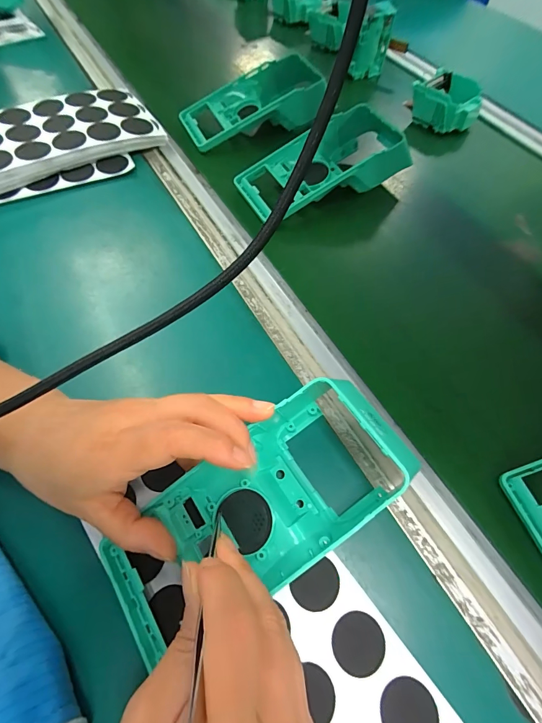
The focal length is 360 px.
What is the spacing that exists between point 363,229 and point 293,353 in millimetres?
177

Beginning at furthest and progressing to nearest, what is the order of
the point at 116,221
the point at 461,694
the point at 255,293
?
the point at 116,221 > the point at 255,293 > the point at 461,694

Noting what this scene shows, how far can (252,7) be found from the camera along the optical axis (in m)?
0.673

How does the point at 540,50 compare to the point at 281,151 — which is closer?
the point at 281,151

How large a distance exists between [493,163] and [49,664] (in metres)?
0.635

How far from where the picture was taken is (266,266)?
349mm

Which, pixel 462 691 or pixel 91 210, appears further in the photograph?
pixel 91 210

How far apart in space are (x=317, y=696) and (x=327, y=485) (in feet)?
0.353

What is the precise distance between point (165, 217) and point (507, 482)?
1.258 feet

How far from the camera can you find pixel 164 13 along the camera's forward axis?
77.6cm

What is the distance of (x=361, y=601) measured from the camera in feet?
0.691

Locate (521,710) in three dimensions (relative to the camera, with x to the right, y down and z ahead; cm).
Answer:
(13.4, 18.7, 19.3)

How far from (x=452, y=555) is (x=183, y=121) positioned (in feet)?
1.774

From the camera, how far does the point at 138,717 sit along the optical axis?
0.132 metres

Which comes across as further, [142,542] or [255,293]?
[255,293]

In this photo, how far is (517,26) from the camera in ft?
2.453

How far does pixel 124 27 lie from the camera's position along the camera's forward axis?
855 millimetres

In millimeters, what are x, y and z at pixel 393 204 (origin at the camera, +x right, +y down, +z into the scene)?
(140, -178, 410)

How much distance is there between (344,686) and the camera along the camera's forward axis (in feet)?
0.631

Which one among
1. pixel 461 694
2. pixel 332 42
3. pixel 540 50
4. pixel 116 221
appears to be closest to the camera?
pixel 461 694

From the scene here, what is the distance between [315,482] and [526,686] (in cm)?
15.3

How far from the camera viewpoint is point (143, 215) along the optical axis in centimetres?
38.4

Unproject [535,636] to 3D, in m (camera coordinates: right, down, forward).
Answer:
(0.153, 0.159, 0.208)
